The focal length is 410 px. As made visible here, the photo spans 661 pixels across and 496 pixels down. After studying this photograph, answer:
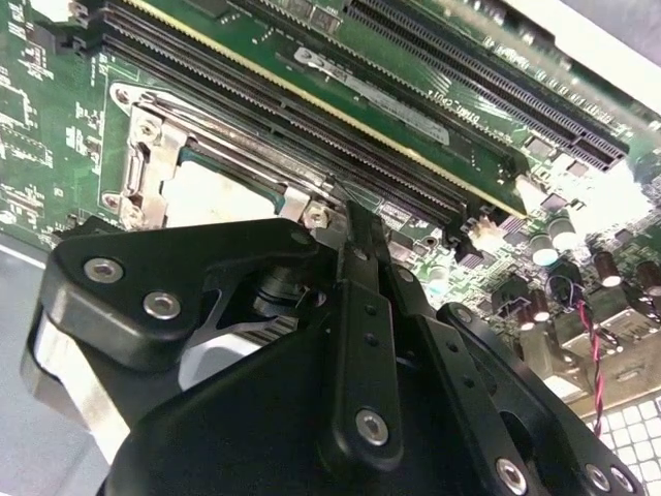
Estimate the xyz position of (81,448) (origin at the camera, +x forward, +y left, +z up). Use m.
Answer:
(0.178, 0.109, -0.090)

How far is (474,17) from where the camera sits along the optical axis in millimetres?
109

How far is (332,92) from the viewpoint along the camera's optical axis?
0.105m

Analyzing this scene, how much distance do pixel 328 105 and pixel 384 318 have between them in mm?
53

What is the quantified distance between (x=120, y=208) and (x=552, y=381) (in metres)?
0.199

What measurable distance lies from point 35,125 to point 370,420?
0.179 meters

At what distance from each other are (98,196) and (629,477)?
0.678 feet

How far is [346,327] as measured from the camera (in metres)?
0.082

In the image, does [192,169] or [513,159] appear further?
[192,169]

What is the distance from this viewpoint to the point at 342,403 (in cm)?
6.4

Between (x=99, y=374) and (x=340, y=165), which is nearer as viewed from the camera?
(x=99, y=374)

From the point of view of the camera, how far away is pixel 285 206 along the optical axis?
158 millimetres

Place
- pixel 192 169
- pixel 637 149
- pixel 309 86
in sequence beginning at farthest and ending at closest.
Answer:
pixel 192 169 > pixel 637 149 > pixel 309 86

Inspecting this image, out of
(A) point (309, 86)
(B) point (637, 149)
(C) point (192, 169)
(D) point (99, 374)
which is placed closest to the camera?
(D) point (99, 374)

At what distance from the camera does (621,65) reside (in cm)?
4.9

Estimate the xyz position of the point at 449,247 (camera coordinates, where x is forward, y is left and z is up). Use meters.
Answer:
(0.145, -0.043, -0.001)

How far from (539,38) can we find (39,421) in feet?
0.779

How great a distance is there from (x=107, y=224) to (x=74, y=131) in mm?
47

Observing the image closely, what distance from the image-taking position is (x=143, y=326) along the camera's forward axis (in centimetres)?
6.5

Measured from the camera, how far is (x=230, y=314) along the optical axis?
0.103 m

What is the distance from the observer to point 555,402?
3.69 inches

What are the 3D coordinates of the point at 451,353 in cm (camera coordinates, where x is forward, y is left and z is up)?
(8.9, -2.7, -2.3)

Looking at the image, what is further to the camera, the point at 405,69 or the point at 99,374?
the point at 405,69
